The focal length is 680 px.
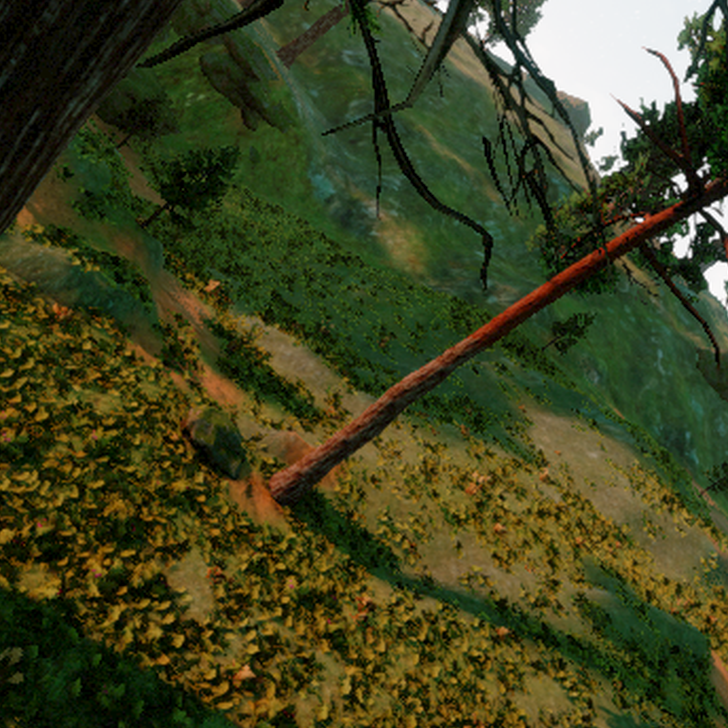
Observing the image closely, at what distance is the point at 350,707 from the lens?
11.8 m

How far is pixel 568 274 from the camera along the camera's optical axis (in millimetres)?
14767

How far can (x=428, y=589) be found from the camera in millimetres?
17017

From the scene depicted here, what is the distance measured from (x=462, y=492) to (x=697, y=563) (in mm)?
12149

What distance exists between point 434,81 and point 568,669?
53.9 metres

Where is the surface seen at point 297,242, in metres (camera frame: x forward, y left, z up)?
(36.64, 3.43, 6.52)

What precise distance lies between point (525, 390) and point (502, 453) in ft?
22.5

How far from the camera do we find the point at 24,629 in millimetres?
10072

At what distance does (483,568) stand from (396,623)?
14.3 feet

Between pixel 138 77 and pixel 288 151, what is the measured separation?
29.1 feet

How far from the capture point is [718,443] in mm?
49827

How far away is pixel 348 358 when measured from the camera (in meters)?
27.6

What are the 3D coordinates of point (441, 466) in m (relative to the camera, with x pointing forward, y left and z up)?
(21.14, -2.50, -3.22)

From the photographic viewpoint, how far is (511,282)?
1702 inches

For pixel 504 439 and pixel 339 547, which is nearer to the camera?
pixel 339 547

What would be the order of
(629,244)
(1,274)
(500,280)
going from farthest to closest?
1. (500,280)
2. (1,274)
3. (629,244)

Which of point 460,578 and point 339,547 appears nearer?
point 339,547

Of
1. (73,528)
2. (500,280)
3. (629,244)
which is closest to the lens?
(73,528)

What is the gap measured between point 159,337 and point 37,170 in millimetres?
10934

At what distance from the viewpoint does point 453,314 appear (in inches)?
1395

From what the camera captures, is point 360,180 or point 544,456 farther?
point 360,180

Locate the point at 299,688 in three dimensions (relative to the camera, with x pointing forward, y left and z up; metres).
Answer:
(11.57, 1.05, -5.51)

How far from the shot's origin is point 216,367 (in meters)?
20.2
